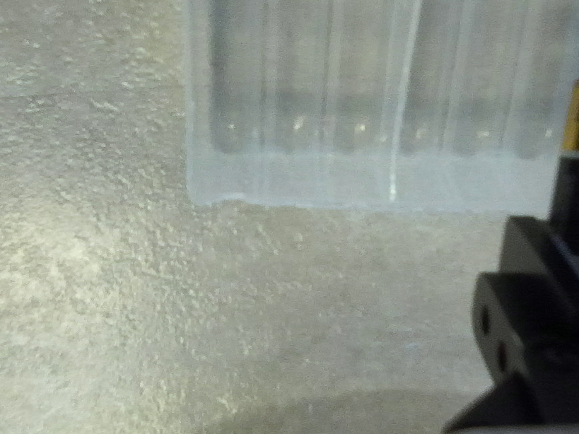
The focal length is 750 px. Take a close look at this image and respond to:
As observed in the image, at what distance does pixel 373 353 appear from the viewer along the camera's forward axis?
0.767ft

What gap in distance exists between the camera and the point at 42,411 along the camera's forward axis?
0.790ft

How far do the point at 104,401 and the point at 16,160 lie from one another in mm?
86

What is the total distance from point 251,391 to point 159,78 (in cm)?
10.6

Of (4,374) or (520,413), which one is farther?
(4,374)

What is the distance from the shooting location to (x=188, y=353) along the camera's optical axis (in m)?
0.23

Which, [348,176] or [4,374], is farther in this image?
[4,374]

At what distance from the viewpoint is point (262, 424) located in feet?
0.81

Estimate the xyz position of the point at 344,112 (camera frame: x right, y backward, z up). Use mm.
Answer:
(14, -196, 27)

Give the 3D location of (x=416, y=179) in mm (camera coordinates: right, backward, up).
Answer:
(34, -206, 10)

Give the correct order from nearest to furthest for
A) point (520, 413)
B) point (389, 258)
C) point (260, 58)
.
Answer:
point (520, 413) < point (260, 58) < point (389, 258)

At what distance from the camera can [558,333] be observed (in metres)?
0.13

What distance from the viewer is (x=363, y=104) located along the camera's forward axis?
195 millimetres

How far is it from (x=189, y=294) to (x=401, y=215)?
6.6 centimetres

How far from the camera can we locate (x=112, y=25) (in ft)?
0.60

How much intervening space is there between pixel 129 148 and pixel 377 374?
10.6 cm

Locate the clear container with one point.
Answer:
[296,182]

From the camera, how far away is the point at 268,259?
0.22 m
